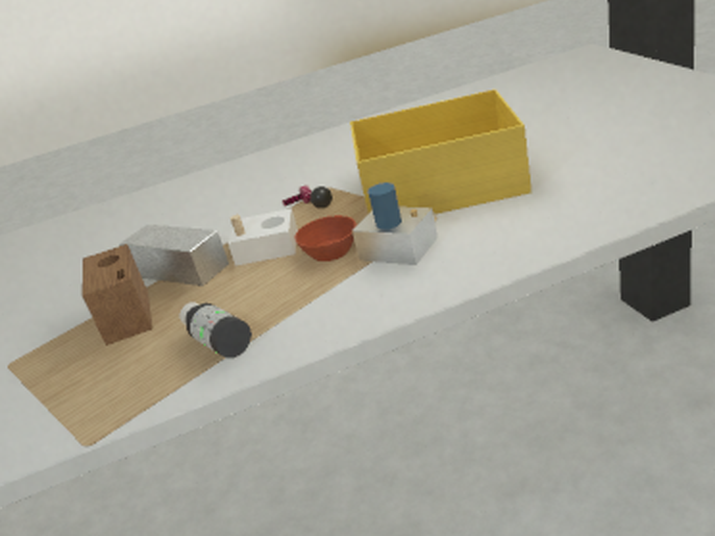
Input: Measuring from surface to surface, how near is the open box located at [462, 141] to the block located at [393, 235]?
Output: 26 mm
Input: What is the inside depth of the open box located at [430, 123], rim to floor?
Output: 101 mm
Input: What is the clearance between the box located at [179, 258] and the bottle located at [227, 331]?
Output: 99 mm
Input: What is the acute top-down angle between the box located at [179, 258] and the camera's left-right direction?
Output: 30°
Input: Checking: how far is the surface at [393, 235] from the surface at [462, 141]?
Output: 180 mm
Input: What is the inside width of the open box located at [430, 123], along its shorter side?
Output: 173 mm
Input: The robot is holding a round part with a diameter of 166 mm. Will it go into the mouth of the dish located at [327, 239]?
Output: nope
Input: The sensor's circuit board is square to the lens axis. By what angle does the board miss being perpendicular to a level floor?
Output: 29°
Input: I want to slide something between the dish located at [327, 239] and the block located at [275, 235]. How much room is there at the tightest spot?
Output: 11 mm
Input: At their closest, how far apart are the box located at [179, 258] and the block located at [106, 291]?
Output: 27 mm
